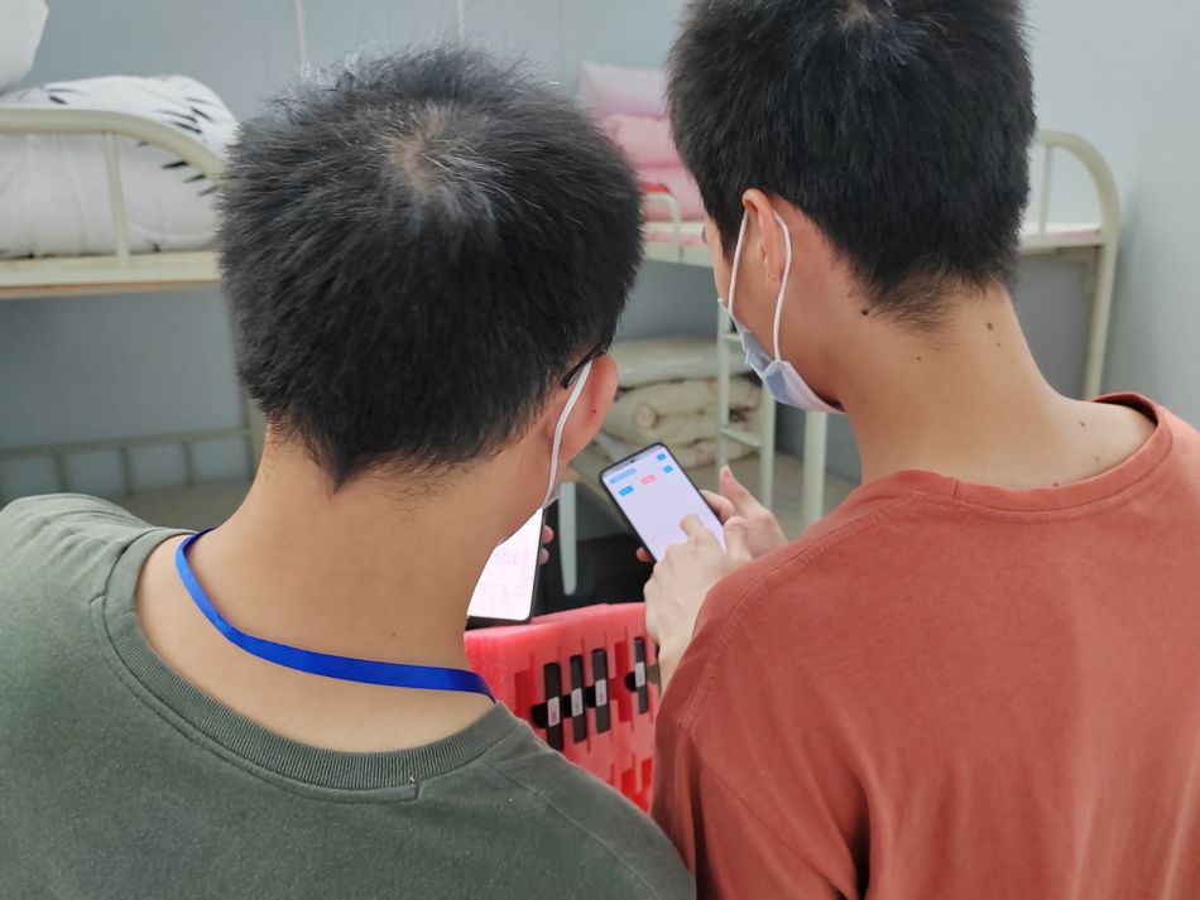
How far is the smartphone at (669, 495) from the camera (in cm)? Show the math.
Edge pixels: (651, 444), (720, 543)
Real size parallel to the image plane ~ 11.2 cm
Size in pixels = sqrt((720 - 651)**2 + (543 - 444)**2) = 121 px
Focal length ~ 930 px
Depth = focal length * real size / size in pixels = 930 * 11.2 / 121 = 86.1 cm
